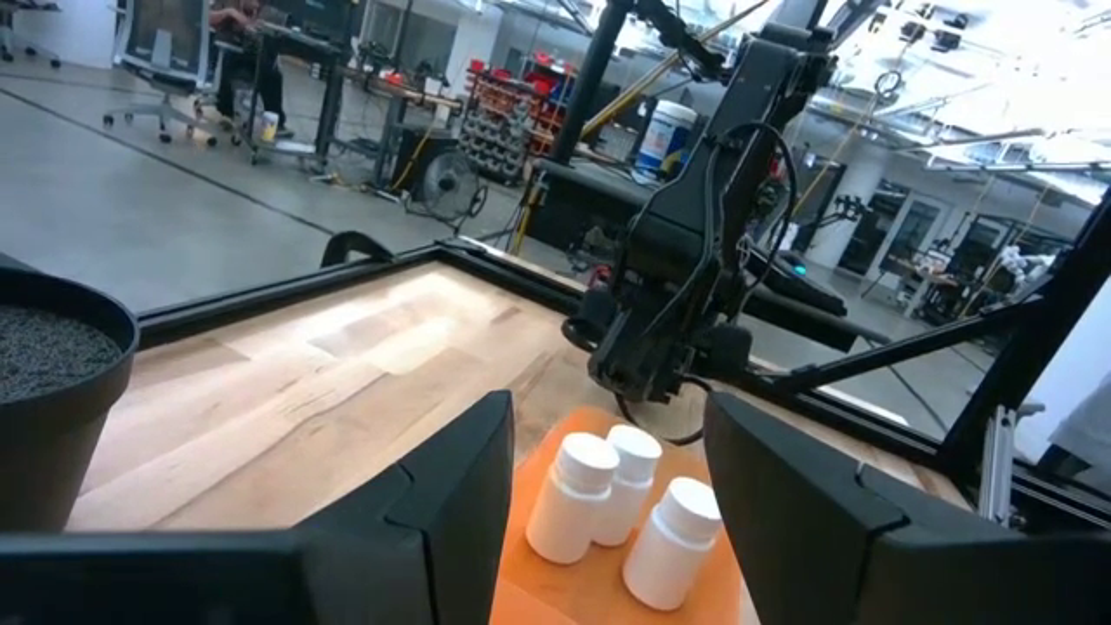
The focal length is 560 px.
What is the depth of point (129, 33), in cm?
398.0
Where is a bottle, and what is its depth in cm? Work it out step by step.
Location: (573, 495)
Edge pixels: (548, 557), (597, 437)
Apparent size = √((597 − 548)² + (557 − 437)²) = 130 px
Actual size ≈ 7.8 cm
Depth = focal length × actual size / apparent size = 560 × 7.8 / 130 = 33.6 cm
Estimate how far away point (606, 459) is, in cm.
32.7
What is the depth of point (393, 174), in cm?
405.7
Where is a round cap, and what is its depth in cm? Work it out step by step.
Location: (637, 448)
Edge pixels: (608, 442), (655, 465)
Apparent size = √((655 − 608)² + (465 − 442)²) = 52 px
Actual size ≈ 3.2 cm
Depth = focal length × actual size / apparent size = 560 × 3.2 / 52 = 34.5 cm
